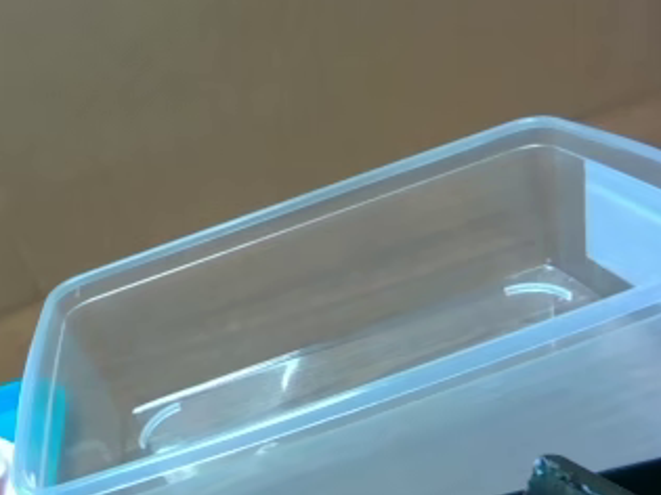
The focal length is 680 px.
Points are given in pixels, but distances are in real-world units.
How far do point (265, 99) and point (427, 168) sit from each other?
21.3 centimetres

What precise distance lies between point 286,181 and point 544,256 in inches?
9.65

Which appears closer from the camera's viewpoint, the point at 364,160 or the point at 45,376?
the point at 45,376

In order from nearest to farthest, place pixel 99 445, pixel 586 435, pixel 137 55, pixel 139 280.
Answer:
pixel 586 435 → pixel 99 445 → pixel 139 280 → pixel 137 55

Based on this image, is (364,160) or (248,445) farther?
(364,160)

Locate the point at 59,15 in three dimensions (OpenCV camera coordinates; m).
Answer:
(-0.218, -0.189, 0.520)

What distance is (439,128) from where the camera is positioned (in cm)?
65.1

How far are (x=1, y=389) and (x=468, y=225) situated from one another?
1.126 ft

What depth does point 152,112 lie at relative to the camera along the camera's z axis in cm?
57.1

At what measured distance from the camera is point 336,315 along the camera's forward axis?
45.6 centimetres

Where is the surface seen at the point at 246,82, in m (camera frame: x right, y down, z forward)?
(-0.073, -0.142, 0.584)

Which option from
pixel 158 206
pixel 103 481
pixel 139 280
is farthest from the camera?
pixel 158 206

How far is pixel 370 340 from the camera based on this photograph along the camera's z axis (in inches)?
17.76

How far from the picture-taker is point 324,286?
44.6cm

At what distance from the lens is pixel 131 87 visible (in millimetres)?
558

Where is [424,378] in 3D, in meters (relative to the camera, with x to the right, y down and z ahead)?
(0.034, 0.049, 0.265)

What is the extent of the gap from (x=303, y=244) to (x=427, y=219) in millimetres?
79

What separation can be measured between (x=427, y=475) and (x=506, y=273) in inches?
8.17

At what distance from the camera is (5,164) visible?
552 millimetres

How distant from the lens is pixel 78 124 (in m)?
0.557

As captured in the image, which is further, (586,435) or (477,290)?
(477,290)

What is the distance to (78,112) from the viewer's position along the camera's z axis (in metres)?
0.553

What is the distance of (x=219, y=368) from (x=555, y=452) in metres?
0.214
